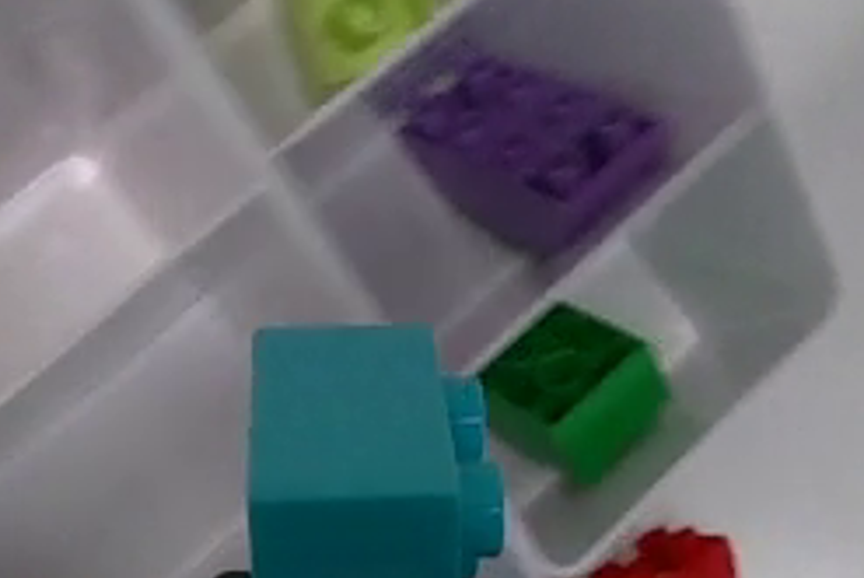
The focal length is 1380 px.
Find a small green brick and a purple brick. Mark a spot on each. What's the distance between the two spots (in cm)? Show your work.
Small green brick: pixel (578, 387), depth ≈ 31.4 cm
Purple brick: pixel (540, 155), depth ≈ 30.8 cm
Difference in the image plane ≈ 5.2 cm
Depth difference = 31.4 − 30.8 = 0.6 cm
Straight-line distance = √(difference in the image plane² + depth difference²) = √(5.2² + 0.6²) = 5.2 cm
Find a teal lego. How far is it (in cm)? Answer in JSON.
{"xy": [376, 492], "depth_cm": 12.2}
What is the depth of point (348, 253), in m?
0.34
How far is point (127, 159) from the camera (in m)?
0.30
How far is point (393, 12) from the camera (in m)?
0.33
